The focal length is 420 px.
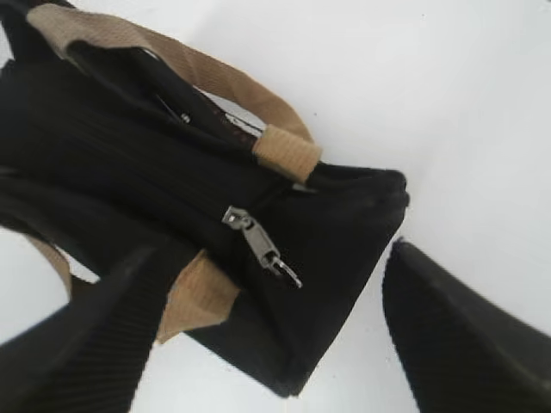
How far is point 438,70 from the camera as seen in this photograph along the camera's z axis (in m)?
0.35

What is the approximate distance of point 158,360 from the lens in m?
0.34

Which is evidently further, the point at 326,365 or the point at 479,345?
the point at 326,365

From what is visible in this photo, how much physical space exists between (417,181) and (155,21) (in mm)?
294

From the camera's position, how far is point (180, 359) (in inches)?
13.10

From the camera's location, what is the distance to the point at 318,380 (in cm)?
30.9

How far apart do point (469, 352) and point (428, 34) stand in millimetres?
352

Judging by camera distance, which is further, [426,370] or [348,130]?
[348,130]

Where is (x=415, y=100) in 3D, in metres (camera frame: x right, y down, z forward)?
(0.114, -0.075, 0.350)

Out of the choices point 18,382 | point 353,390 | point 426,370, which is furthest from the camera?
point 353,390

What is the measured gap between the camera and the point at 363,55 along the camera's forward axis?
37.7 cm

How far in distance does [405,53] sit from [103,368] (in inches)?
13.91

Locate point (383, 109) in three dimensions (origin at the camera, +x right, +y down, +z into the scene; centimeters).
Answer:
(8.9, -6.8, 35.5)

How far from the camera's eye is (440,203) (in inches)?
12.58

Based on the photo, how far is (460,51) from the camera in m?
0.36

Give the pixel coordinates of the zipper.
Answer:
[258, 243]

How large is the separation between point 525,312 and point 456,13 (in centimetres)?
25.2

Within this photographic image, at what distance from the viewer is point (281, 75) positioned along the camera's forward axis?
38.5 centimetres

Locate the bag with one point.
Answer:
(172, 172)
